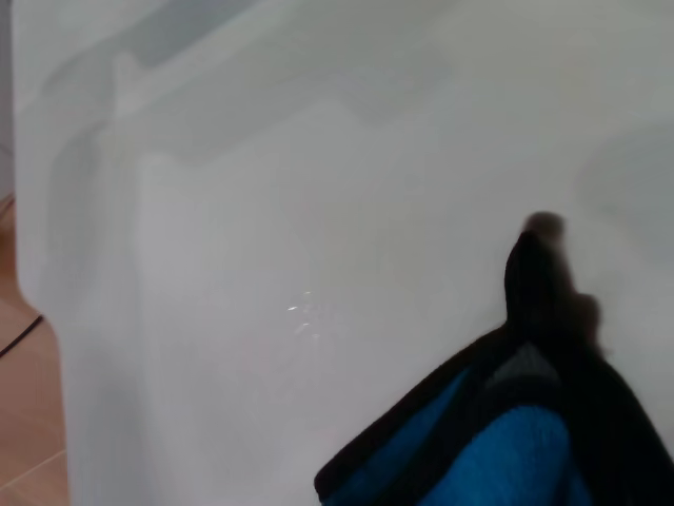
camera depth of the point at (418, 35) (cm): 30.9
viewer distance to the point at (374, 113) (cm): 29.6
which nearer the point at (36, 133) or the point at (342, 438): point at (342, 438)
distance the point at (640, 172) to the point at (452, 300) (cm): 8.0
viewer distance to the point at (647, 269) (cm): 21.2
